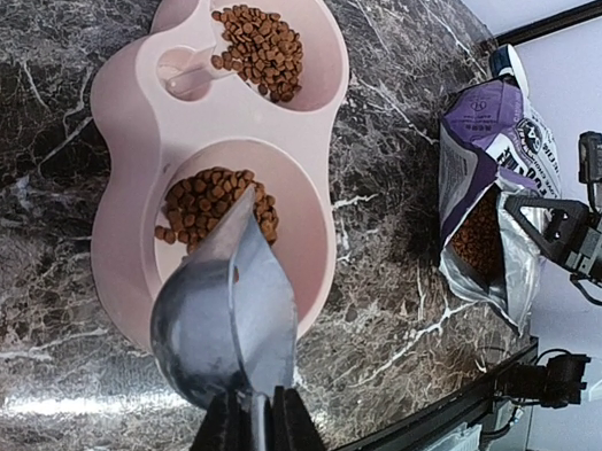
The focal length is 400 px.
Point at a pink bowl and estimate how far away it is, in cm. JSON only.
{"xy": [174, 117], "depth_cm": 20.5}
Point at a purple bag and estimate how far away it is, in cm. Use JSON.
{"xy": [499, 144], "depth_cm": 36.1}
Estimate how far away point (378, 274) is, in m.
0.361
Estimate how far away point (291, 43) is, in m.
0.305
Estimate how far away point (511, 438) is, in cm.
56.0
